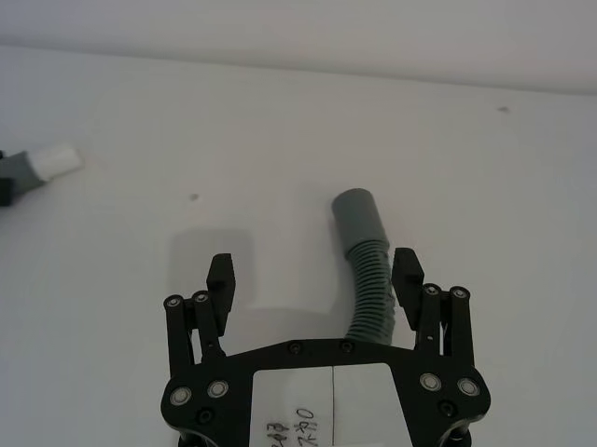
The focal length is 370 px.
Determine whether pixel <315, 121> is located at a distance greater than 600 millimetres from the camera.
no
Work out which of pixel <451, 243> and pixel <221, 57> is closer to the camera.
pixel <451, 243>
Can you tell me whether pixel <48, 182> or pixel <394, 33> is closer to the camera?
pixel <48, 182>
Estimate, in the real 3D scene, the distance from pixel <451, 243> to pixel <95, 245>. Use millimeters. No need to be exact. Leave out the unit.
224
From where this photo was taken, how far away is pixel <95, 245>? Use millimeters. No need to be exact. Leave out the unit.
224
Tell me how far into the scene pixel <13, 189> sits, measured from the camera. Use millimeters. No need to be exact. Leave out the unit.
231
